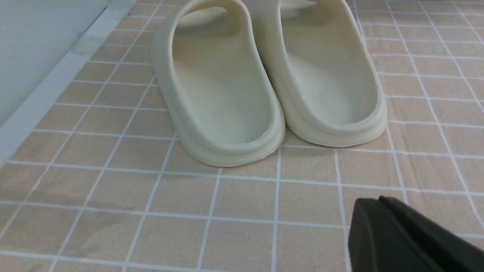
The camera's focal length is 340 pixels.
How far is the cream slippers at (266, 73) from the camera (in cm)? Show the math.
Actual size: about 19.8 cm
Edges: (161, 92), (368, 55)
Size in pixels = sqrt((368 - 161)^2 + (92 - 55)^2) = 210 px
Depth = focal length * actual size / size in pixels = 340 * 19.8 / 210 = 32.1 cm
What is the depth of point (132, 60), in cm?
40.6
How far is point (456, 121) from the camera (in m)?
0.316
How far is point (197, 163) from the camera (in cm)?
28.8
